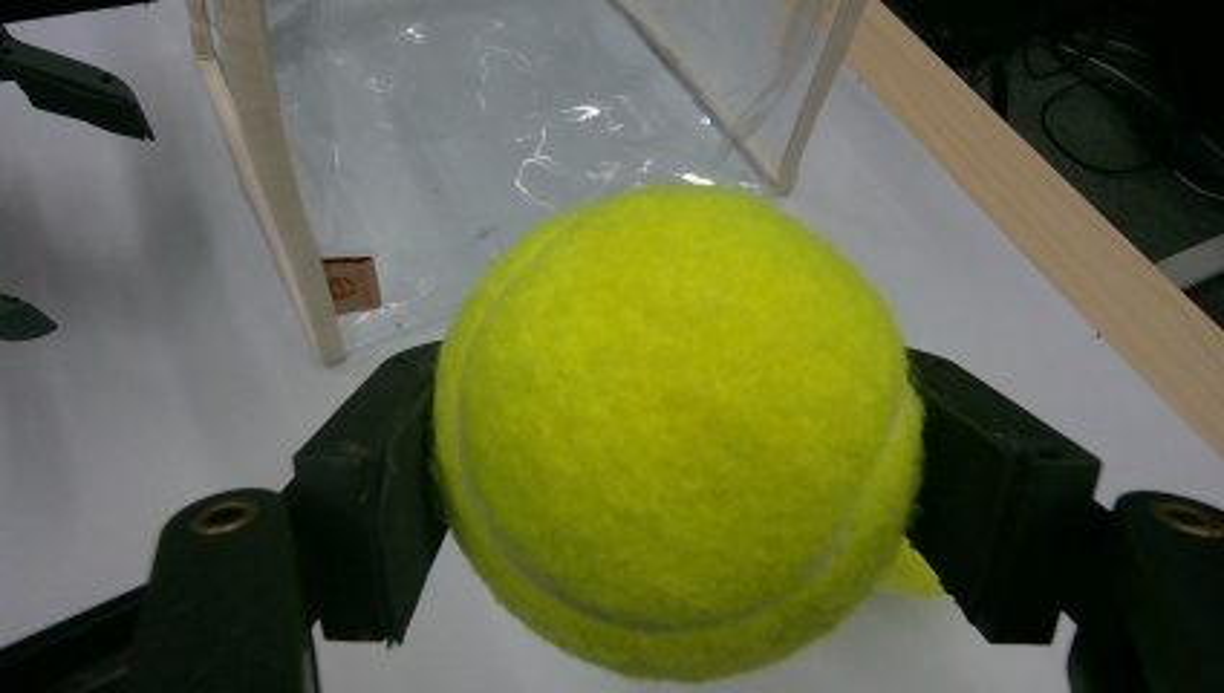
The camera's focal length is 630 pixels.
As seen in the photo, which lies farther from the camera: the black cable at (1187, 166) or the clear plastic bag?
The black cable.
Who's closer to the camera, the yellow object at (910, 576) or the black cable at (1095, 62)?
The yellow object.
